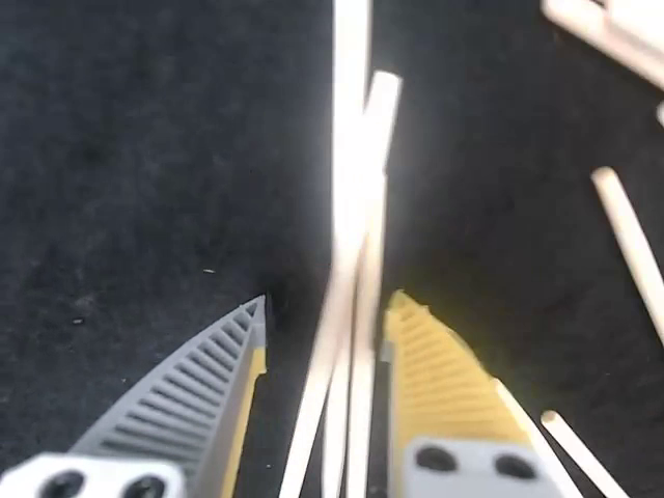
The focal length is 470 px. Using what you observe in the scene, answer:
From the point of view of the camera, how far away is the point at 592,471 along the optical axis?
0.553ft

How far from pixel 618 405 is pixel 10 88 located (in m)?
0.204

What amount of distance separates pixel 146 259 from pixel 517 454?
0.337ft

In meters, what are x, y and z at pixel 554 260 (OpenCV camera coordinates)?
(0.067, 0.004, 0.141)

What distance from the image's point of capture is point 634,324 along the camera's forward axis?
150 millimetres

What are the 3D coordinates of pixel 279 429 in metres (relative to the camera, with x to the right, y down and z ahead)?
(-0.017, 0.059, 0.152)

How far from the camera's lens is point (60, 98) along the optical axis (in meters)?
0.117

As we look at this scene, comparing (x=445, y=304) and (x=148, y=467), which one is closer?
(x=148, y=467)

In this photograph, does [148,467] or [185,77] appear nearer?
[148,467]

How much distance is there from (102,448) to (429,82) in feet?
0.360

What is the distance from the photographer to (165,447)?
0.080 m

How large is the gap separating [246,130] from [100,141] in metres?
0.037

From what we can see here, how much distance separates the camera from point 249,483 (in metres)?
0.158

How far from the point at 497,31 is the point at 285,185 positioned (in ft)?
0.222

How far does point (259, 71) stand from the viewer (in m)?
0.119

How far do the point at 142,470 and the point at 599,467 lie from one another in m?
0.164

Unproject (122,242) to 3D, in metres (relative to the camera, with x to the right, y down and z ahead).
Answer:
(-0.057, -0.002, 0.129)

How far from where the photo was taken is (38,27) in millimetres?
112

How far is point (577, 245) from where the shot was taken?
14.0 centimetres

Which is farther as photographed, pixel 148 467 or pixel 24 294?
pixel 24 294

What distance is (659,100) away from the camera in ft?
0.422
